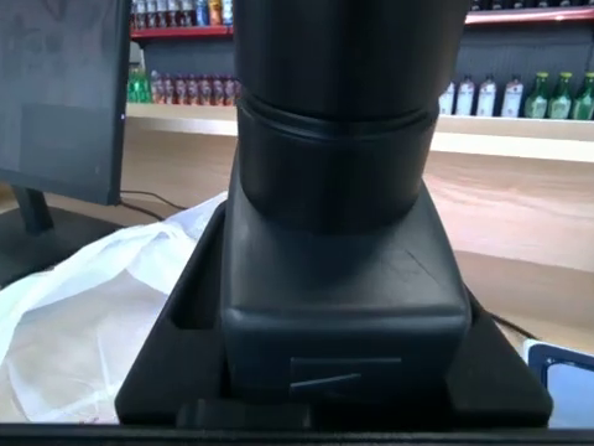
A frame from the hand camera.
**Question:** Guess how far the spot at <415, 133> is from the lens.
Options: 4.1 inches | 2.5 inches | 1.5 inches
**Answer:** 2.5 inches

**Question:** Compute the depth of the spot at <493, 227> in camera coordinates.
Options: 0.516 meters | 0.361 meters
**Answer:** 0.516 meters

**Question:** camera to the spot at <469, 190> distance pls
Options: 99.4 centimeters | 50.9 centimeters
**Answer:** 50.9 centimeters

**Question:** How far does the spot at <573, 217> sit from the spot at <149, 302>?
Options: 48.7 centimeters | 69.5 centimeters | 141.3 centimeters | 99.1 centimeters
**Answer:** 48.7 centimeters

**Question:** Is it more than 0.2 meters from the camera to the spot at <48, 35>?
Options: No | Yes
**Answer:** Yes

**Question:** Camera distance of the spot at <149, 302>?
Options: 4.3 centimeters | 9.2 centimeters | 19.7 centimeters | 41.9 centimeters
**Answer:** 41.9 centimeters

